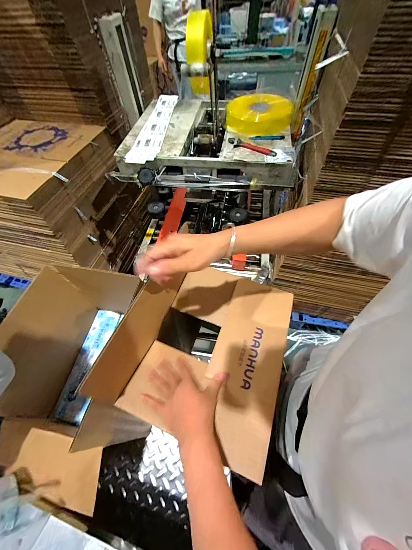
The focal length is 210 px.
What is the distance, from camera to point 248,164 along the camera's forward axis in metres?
0.766

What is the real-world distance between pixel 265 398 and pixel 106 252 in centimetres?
117.9

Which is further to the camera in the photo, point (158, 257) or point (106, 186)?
point (106, 186)

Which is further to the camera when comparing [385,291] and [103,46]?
[103,46]

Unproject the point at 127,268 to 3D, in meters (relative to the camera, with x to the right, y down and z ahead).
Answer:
(-0.587, -0.051, 1.574)

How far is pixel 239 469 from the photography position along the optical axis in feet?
1.041

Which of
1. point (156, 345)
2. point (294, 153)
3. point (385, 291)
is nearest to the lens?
point (385, 291)

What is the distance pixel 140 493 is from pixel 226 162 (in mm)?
1114

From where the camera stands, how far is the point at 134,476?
0.660m

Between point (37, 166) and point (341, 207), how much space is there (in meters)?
1.145

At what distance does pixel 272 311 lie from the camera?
0.462m

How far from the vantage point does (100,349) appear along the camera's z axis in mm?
707

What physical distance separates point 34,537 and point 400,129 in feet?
3.645

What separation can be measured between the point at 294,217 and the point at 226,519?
14.62 inches

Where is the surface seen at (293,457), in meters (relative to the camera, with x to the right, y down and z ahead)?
(0.137, 0.287, 0.331)

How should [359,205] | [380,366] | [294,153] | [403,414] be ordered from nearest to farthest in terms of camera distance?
[403,414] < [380,366] < [359,205] < [294,153]

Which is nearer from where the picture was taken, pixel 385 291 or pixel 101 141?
pixel 385 291

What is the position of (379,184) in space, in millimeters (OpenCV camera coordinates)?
(483, -251, 585)

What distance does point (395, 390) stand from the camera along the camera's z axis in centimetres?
17.8

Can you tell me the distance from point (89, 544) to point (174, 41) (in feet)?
9.561

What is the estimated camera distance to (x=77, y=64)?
2.849ft

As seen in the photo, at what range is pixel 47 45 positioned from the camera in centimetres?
84.1

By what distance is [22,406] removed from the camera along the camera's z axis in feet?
1.711
